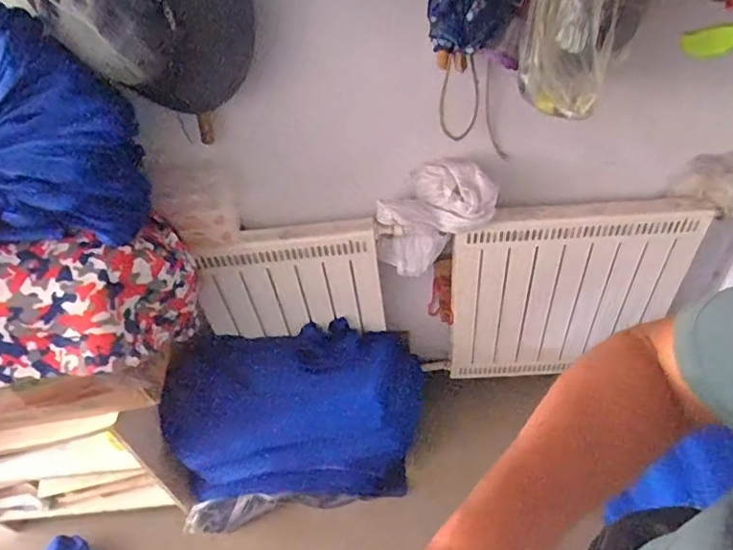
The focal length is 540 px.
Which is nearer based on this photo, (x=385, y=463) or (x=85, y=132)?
(x=85, y=132)

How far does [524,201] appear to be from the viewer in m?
1.262

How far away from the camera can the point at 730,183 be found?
1074 millimetres

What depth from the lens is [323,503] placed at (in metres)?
1.461

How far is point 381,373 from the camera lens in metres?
1.505

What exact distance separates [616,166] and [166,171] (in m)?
0.946

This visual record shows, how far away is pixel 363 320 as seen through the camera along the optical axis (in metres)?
1.416

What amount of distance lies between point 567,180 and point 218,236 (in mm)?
784

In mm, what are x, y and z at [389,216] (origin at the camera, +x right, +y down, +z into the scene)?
(50, -123, 1131)

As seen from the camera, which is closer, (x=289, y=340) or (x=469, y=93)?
(x=469, y=93)

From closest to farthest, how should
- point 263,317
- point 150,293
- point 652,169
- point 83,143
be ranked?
1. point 83,143
2. point 150,293
3. point 652,169
4. point 263,317

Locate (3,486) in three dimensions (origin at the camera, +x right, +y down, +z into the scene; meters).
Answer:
(-0.867, 0.507, 1.352)

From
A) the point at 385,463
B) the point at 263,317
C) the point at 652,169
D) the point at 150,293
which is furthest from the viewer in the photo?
the point at 385,463

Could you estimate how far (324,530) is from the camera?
1446 mm

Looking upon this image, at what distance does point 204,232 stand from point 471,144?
0.605 metres

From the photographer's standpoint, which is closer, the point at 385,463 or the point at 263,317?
the point at 263,317

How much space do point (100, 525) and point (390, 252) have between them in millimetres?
1010

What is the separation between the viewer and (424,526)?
4.869 ft

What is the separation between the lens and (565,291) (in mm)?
1345

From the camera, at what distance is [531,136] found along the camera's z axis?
1104 mm

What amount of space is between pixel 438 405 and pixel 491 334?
27.1cm

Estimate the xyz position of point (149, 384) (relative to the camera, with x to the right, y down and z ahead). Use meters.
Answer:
(-0.417, 0.213, 1.073)

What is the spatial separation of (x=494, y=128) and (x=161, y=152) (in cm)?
66.5
